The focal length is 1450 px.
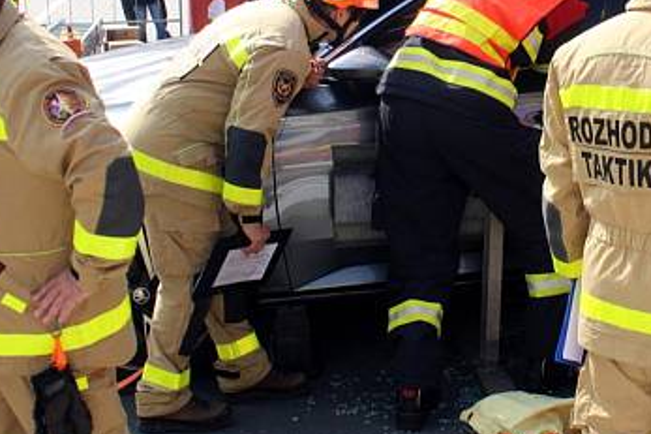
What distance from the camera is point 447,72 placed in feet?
16.4

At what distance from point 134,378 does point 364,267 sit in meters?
1.01

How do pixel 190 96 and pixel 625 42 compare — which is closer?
pixel 625 42

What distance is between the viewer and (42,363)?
147 inches

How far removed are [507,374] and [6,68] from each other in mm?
2581

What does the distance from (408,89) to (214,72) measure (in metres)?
0.67

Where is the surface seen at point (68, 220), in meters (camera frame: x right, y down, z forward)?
(-0.64, 0.01, 3.73)

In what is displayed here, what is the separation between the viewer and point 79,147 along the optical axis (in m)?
3.56

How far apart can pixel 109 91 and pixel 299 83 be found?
1728 millimetres

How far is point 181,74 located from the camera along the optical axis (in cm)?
508

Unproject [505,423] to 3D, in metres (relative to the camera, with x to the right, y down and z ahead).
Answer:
(0.62, 0.70, 4.96)

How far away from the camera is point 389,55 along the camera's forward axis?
573 cm

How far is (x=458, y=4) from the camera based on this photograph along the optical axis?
5015 millimetres

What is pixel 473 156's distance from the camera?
5.02 m

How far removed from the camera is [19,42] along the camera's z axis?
364 centimetres

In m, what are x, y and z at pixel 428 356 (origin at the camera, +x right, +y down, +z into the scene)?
(0.37, 0.49, 5.16)

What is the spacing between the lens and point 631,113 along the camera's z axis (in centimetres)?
342

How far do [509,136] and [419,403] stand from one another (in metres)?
0.99

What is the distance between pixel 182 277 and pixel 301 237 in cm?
51

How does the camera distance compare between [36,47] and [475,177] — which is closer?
[36,47]
